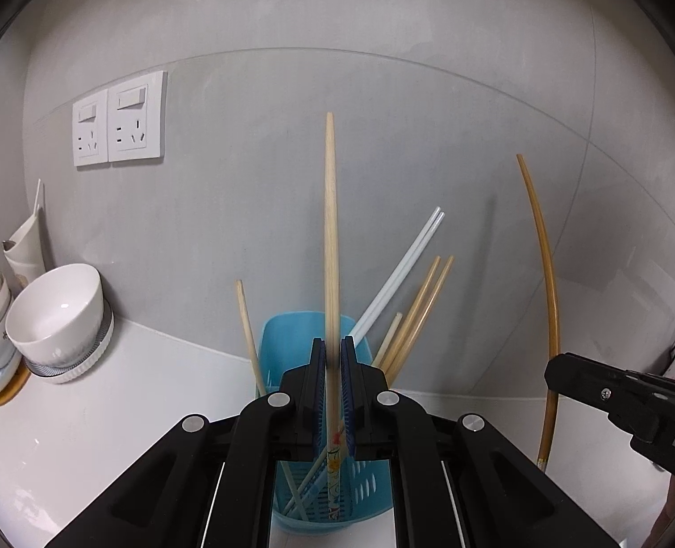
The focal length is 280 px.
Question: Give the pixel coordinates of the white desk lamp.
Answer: I can't tell, because I don't see any white desk lamp.

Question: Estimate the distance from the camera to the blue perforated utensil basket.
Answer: 22.6 centimeters

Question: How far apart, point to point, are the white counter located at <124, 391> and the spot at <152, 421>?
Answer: 6.1 centimeters

